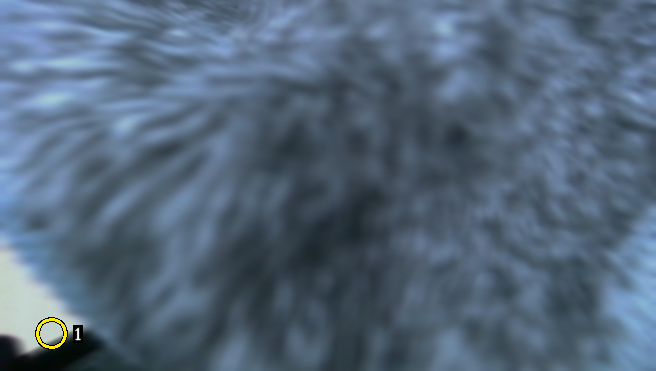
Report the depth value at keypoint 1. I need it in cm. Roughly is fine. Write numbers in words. thirteen centimetres
